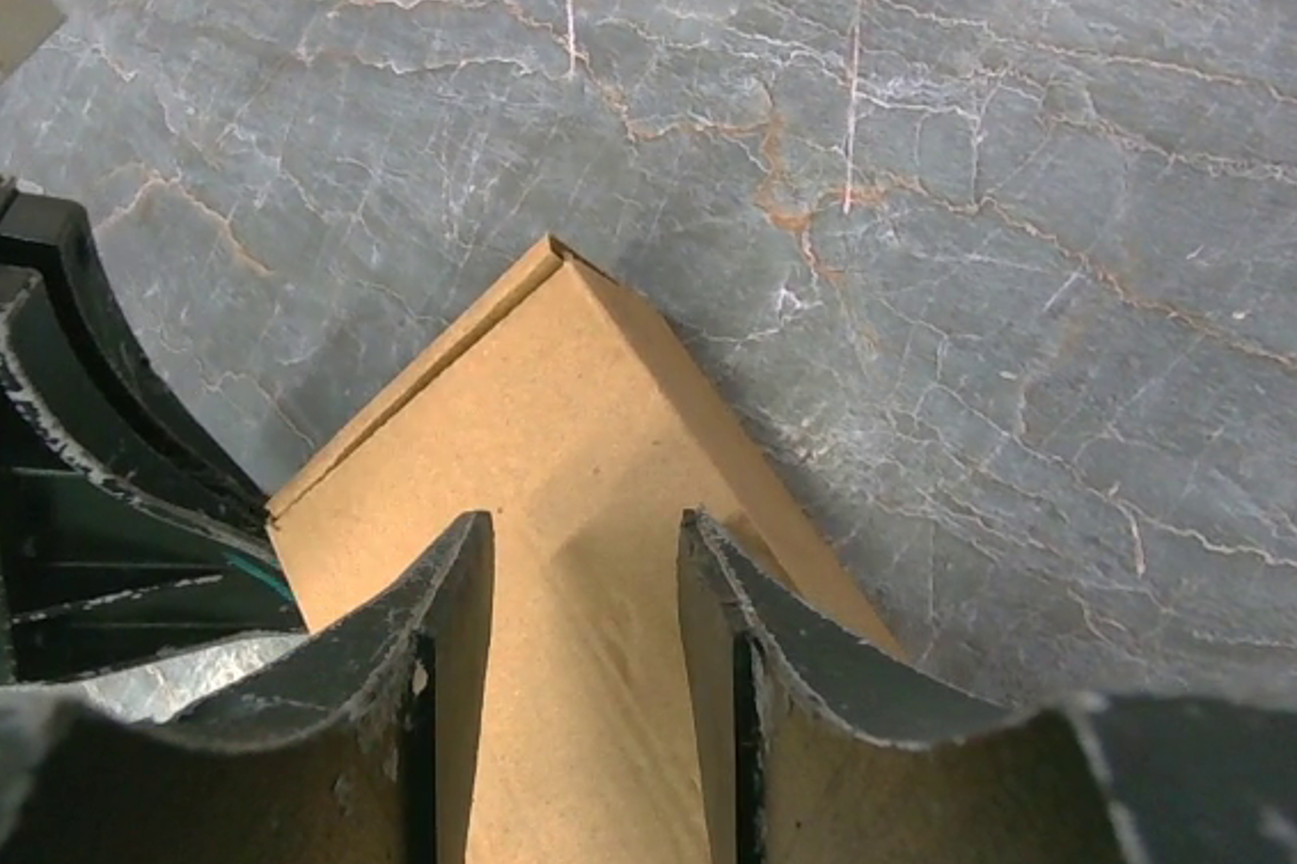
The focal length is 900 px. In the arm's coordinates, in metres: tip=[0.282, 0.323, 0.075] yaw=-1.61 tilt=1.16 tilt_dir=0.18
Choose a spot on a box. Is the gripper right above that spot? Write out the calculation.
Box: pixel (557, 413)
Spot straight below the gripper: (613, 543)
Gap right in the image ≈ -0.011 m
Gap up in the image ≈ 0.026 m
Image right, in the arm's axes = (cos(yaw), sin(yaw)) = (cos(-1.61), sin(-1.61)) = (-0.039, -0.999)
Image up, in the arm's axes = (-sin(yaw), cos(yaw)) = (0.999, -0.039)
Move = gap right * image right + gap up * image up = -0.011 * (-0.039, -0.999) + 0.026 * (0.999, -0.039) = (0.026, 0.010) m
New position = tip + move = (0.282, 0.323) + (0.026, 0.010) = (0.308, 0.333) m
Length of the move = sqrt(0.026^2 + 0.010^2) = 0.028 m
Lined up (within 0.02 m)? 0.028 >= 0.02, so no
